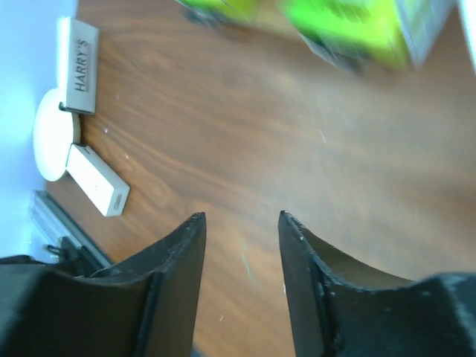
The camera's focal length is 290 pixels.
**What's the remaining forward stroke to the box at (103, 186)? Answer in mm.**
232 mm ahead.

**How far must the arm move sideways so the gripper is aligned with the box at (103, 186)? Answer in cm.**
It's 24 cm left.

